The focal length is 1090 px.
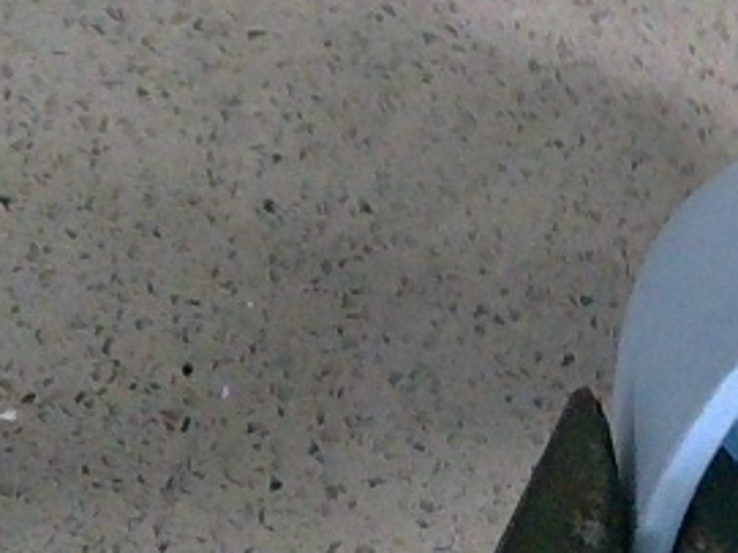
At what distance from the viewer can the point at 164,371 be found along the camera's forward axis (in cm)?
20.7

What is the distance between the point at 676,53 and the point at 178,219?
0.113 metres

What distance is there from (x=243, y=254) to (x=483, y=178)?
0.165ft

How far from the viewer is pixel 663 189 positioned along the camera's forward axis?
228mm

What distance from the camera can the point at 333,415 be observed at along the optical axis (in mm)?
211

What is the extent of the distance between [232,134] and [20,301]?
0.049 meters

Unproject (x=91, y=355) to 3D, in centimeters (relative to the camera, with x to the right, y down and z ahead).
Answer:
(-4.9, 1.4, 20.6)

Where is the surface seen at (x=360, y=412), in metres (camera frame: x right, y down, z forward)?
(-0.001, 0.026, 0.211)

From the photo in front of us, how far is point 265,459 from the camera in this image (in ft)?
0.681

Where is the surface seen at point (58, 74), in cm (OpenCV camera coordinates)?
(-5.7, -3.8, 21.2)

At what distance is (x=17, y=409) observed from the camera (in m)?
0.202

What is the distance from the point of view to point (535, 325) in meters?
0.219

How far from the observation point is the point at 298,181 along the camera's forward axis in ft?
0.709

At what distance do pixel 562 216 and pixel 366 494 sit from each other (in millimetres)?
69

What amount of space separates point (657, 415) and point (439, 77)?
0.149 metres

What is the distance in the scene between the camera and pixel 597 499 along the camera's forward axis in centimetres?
8.1

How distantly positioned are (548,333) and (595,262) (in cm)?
1.8

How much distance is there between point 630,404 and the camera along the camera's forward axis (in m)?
0.096
